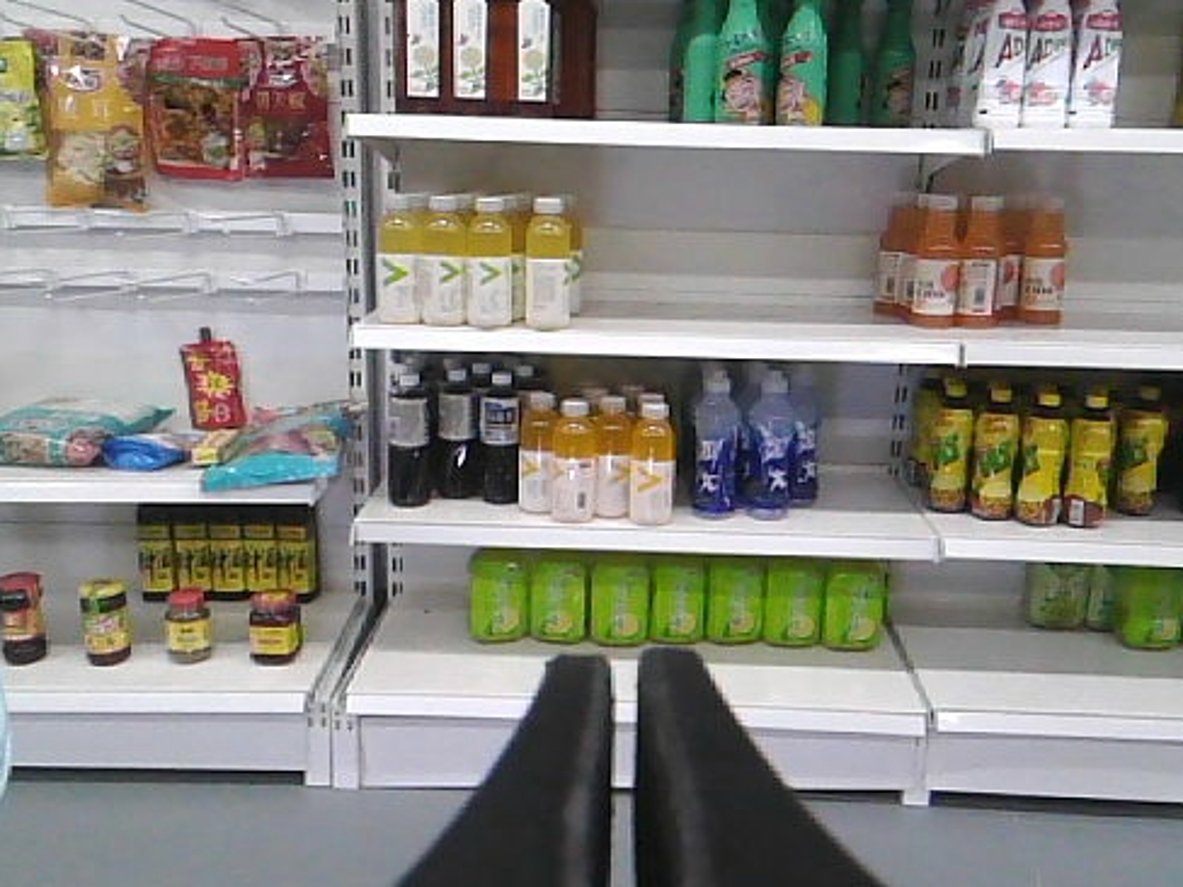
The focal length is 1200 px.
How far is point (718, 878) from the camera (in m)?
0.078
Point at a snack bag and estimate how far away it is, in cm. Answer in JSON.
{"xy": [287, 98], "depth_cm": 196.2}
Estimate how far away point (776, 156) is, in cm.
190.2
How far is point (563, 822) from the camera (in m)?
0.085
